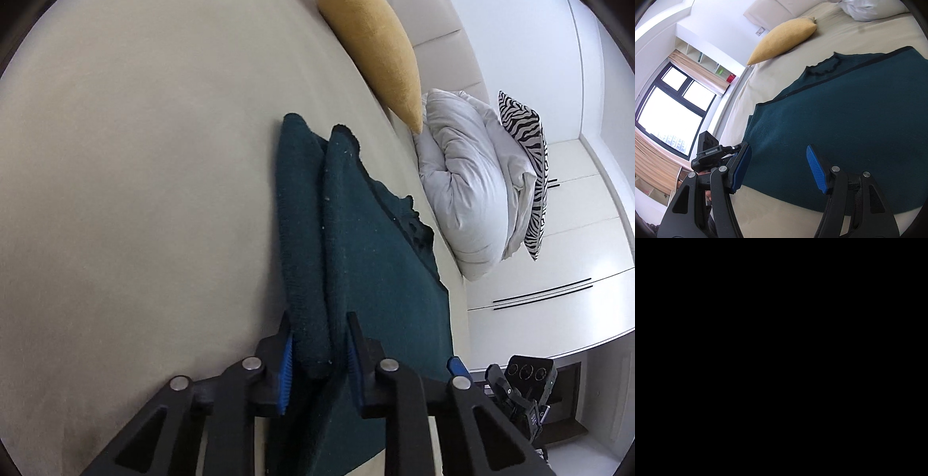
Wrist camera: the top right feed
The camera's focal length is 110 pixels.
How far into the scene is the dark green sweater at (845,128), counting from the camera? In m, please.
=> 0.157
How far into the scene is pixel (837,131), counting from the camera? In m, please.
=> 0.167
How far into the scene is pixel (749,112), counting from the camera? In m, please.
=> 0.467
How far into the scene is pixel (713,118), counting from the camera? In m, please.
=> 1.838
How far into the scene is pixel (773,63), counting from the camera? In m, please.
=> 0.559
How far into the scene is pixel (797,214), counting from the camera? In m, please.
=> 0.139
